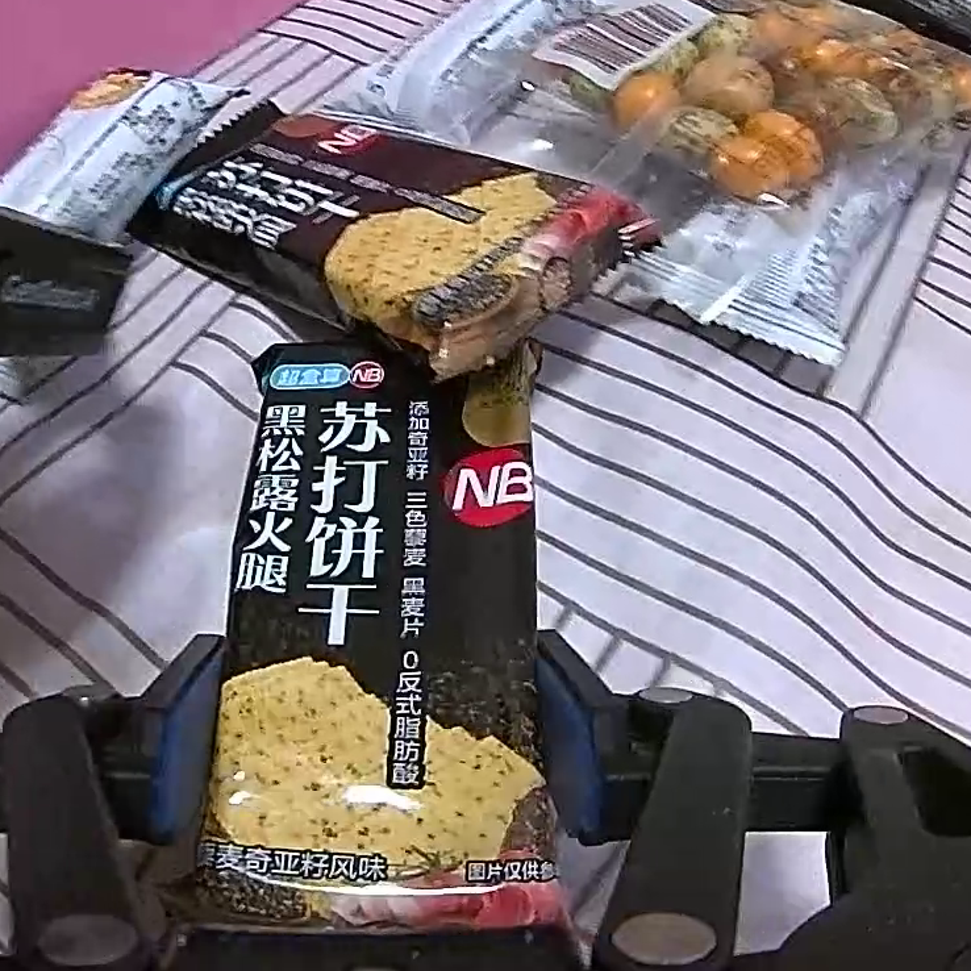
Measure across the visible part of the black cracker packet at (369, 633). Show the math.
Actual size: about 4.3 cm
Opposite edges: (226, 632), (535, 636)
Size in pixels = sqrt((535 - 226)^2 + (636 - 632)^2) = 309 px
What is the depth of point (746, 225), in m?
0.196
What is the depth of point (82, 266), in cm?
13.2
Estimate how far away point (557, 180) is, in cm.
19.4
